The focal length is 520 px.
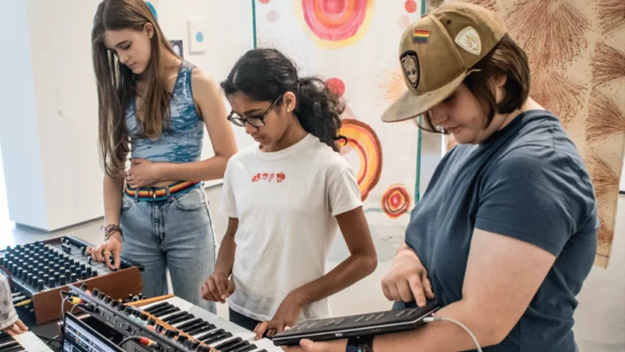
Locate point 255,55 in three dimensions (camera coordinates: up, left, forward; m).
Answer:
(0.35, 0.17, 1.54)

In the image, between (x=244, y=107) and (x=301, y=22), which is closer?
(x=244, y=107)

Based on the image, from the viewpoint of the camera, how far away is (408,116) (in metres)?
0.90

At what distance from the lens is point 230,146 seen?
1839 mm

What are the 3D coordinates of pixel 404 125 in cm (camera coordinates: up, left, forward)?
(28, -51, 290)

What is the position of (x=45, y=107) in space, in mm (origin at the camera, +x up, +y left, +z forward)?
(579, 2243, 4395)

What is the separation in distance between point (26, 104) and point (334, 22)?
298 centimetres

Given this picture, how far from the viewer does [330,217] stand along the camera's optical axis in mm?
1534

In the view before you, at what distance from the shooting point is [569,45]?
7.63ft

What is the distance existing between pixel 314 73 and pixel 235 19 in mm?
3894

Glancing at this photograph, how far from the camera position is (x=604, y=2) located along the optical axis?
219 centimetres

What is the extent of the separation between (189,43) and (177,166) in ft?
14.8

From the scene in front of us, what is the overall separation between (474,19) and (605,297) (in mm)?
3367

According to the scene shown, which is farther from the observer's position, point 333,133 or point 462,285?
point 333,133

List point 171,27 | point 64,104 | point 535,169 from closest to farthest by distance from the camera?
point 535,169, point 64,104, point 171,27

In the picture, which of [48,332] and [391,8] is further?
[391,8]

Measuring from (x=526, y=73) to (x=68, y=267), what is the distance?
56.2 inches

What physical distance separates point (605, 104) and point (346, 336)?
77.1 inches

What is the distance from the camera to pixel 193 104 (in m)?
1.75

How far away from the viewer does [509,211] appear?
2.51ft

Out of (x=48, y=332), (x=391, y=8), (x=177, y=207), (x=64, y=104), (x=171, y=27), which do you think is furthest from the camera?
(x=171, y=27)

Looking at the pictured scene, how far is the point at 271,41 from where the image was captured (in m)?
2.82

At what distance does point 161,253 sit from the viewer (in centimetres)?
178
